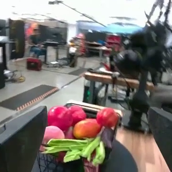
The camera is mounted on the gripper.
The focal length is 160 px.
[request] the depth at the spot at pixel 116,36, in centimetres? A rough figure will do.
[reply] 530 centimetres
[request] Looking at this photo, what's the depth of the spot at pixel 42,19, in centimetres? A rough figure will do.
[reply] 547 centimetres
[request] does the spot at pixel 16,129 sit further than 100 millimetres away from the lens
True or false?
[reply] false
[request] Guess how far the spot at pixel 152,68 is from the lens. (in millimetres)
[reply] 458 millimetres
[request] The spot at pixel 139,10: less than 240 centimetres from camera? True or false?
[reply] false
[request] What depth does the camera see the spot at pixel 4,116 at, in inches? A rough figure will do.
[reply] 93 inches
